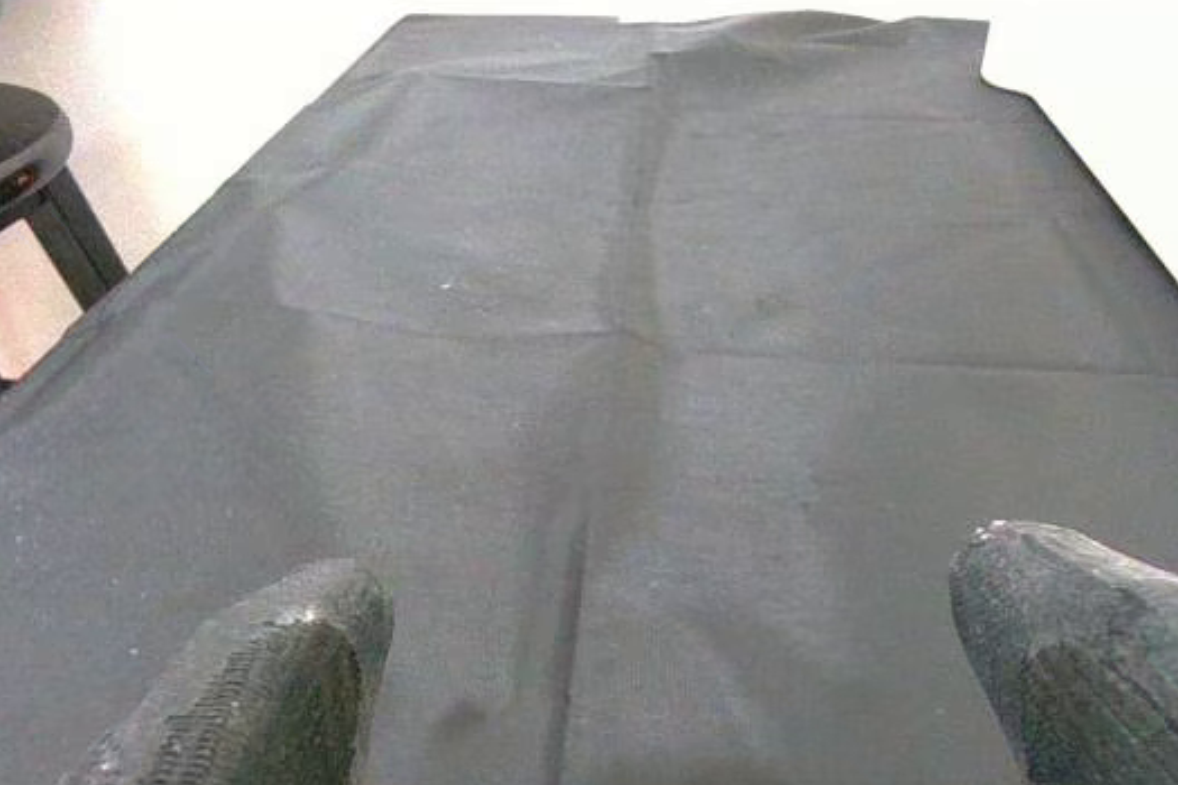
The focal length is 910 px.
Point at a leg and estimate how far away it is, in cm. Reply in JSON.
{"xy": [66, 229], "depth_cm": 66.7}
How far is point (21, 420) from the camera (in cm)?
26.1
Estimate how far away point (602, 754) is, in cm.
17.7
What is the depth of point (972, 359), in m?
0.282
